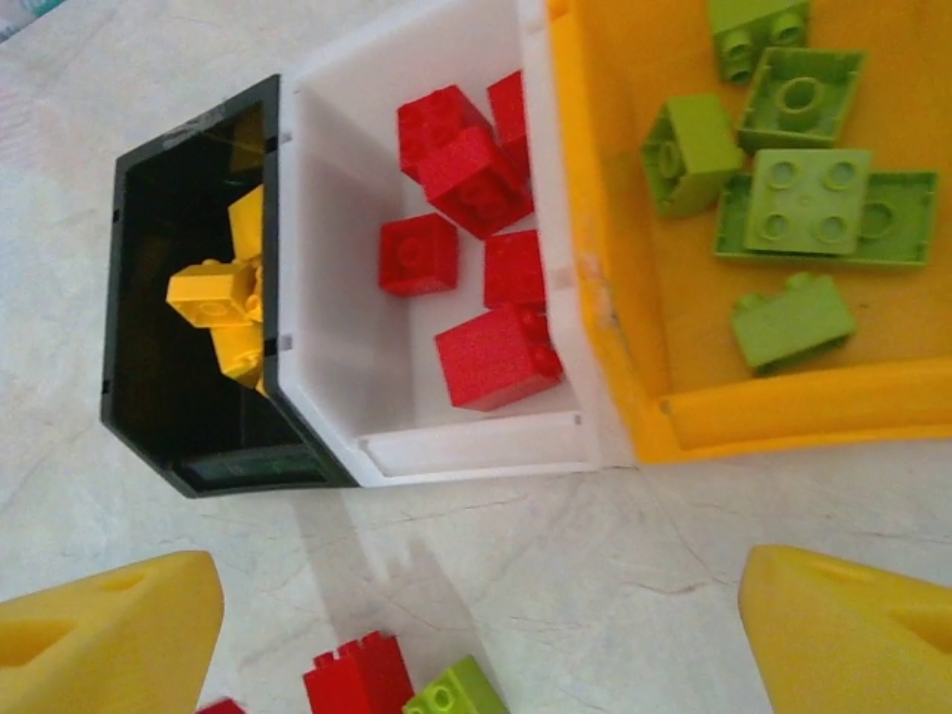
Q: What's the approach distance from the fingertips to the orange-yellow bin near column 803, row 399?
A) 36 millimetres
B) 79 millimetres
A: B
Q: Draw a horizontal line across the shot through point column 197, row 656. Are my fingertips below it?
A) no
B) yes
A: A
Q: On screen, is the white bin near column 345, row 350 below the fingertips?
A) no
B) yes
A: A
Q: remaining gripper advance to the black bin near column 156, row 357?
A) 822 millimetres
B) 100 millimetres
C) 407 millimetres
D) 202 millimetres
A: D
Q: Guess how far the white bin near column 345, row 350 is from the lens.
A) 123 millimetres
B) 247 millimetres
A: B
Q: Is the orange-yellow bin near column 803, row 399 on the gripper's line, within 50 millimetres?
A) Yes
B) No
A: B
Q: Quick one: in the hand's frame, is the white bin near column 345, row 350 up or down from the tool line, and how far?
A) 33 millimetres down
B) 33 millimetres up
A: A
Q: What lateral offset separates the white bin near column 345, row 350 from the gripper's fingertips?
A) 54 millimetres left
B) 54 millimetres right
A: A
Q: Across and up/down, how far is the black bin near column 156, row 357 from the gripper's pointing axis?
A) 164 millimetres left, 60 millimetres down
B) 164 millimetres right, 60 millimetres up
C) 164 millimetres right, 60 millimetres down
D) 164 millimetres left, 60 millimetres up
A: A
